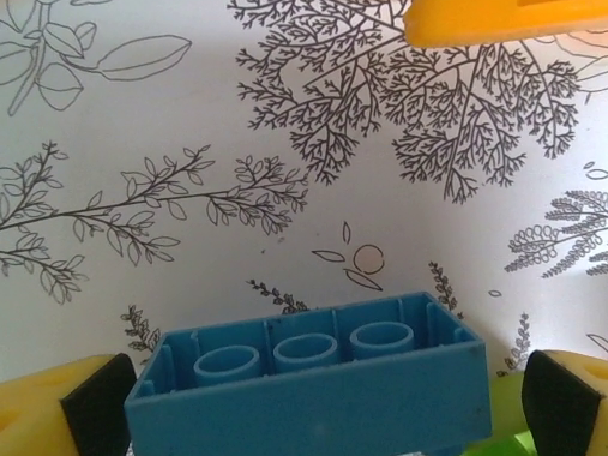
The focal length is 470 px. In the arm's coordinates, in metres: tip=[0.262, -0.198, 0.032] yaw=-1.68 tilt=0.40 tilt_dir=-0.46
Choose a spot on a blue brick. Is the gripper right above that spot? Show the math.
Blue brick: pixel (311, 396)
Going straight down, the gripper lands at: (329, 374)
Offset right in the picture ≈ -0.005 m
Offset up in the picture ≈ 0.002 m
Picture right, in the arm's axes = (cos(yaw), sin(yaw)) = (cos(-1.68), sin(-1.68)) = (-0.109, -0.994)
Picture up, in the arm's axes = (-sin(yaw), cos(yaw)) = (0.994, -0.109)
Move = offset right · picture right + offset up · picture up = -0.005 · (-0.109, -0.994) + 0.002 · (0.994, -0.109) = (0.003, 0.005) m
Goal = tip + move = (0.262, -0.198) + (0.003, 0.005) = (0.265, -0.193) m
Distance to move = √(0.003² + 0.005²) = 0.006 m
Lined up (within 0.02 m)? 0.006 < 0.02, so yes
